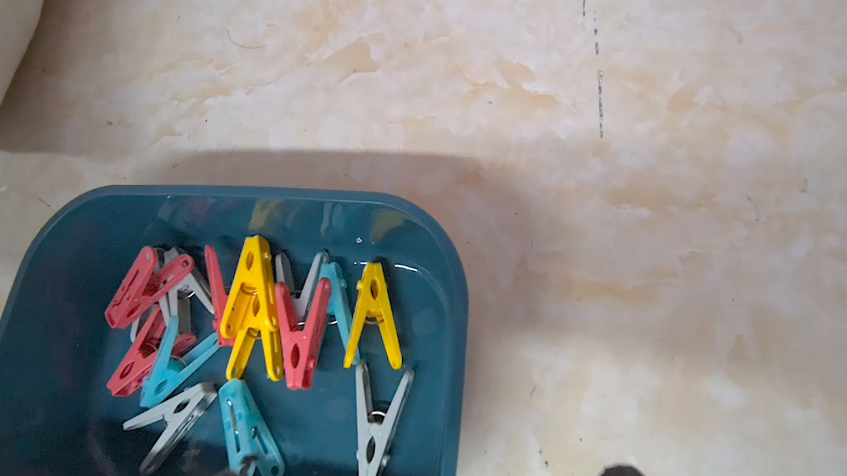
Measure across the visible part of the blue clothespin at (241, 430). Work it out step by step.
Physical size: about 4.8 cm
Edges: (222, 387), (259, 471)
Size in pixels = sqrt((259 - 222)^2 + (471 - 387)^2) = 92 px
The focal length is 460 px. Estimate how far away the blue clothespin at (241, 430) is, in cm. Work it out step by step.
Distance from the camera = focal length * physical size / size in pixels = 460 * 4.8 / 92 = 24.0 cm
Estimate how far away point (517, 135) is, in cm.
28.2
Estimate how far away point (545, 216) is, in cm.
26.3
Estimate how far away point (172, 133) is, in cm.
34.0
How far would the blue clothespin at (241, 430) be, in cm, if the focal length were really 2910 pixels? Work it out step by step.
Distance from the camera = focal length * physical size / size in pixels = 2910 * 4.8 / 92 = 151.8 cm
